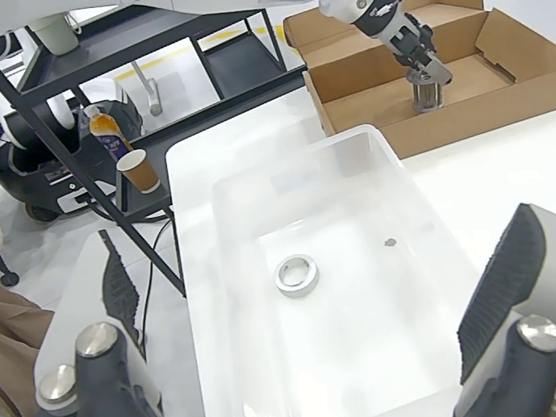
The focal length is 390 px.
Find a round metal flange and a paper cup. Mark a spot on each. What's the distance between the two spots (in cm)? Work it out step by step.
Round metal flange: at (297, 275), depth: about 42.6 cm
Paper cup: at (135, 165), depth: about 104.1 cm
Offset across the image: about 49.8 cm
Depth offset = 104.1 - 42.6 = 61.5 cm
Straight-line distance = sqrt(offset across the image^2 + depth offset^2) = sqrt(49.8^2 + 61.5^2) = 79.1 cm
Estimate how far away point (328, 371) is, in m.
0.343
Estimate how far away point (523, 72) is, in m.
0.556
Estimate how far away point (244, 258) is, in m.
0.431
